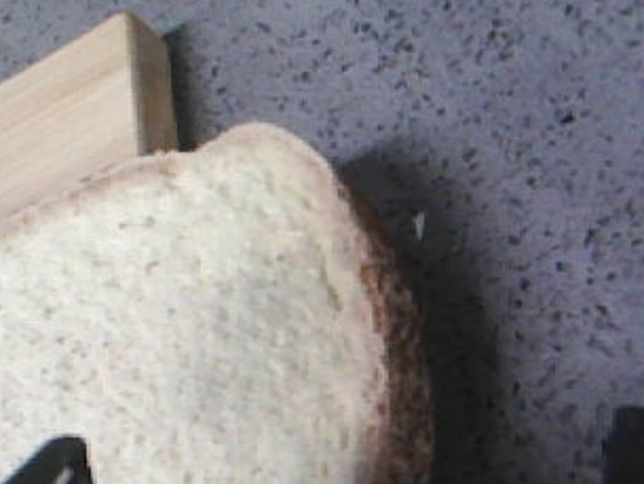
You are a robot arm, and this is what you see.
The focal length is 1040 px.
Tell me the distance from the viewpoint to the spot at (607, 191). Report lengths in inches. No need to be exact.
7
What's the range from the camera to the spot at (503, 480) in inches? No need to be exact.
7
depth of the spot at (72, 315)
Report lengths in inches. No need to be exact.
8
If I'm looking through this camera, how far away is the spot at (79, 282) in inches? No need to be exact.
8
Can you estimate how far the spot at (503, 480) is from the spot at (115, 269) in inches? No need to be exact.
3
